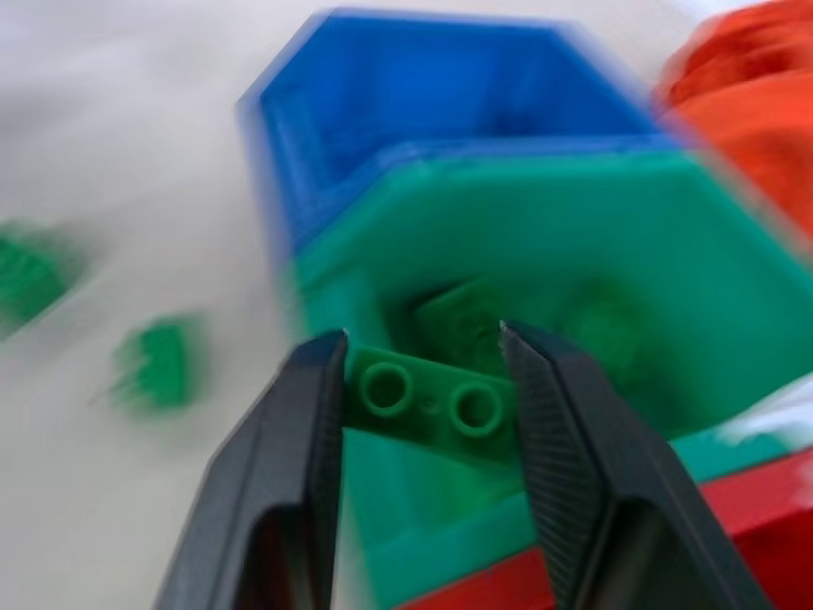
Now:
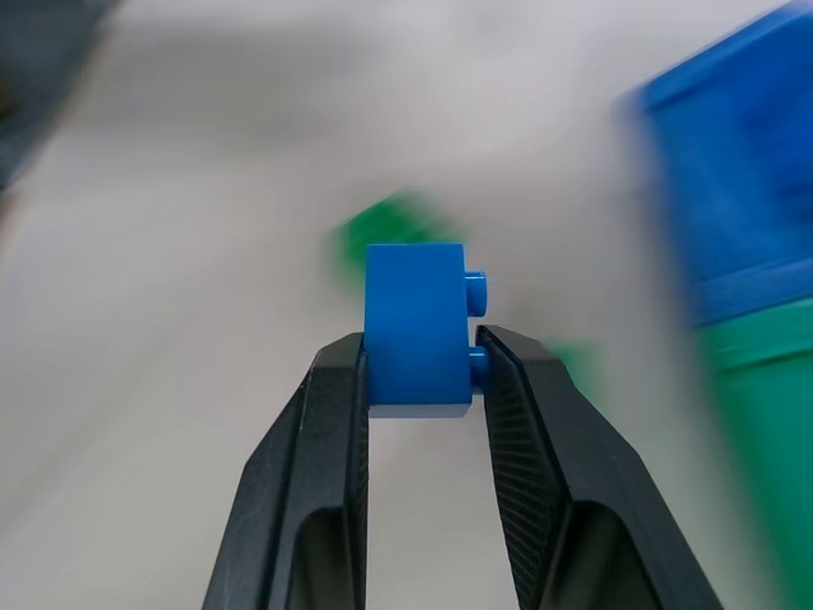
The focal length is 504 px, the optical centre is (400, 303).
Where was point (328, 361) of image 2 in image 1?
on the gripper
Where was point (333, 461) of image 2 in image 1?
on the gripper
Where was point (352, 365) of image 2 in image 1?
on the gripper
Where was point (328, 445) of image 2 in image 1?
on the gripper
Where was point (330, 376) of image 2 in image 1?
on the gripper
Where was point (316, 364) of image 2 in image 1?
on the gripper
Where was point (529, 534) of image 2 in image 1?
on the gripper
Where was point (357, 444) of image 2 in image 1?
on the gripper
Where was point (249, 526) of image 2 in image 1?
on the gripper
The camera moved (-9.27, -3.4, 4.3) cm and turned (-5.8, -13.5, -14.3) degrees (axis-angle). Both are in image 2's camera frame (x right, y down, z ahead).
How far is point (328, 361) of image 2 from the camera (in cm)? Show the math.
Match in image 1: it moves with the camera, so can't triangulate
Depth ≈ 7.9 cm
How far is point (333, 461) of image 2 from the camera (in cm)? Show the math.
Match in image 1: it moves with the camera, so can't triangulate
Depth ≈ 6.2 cm
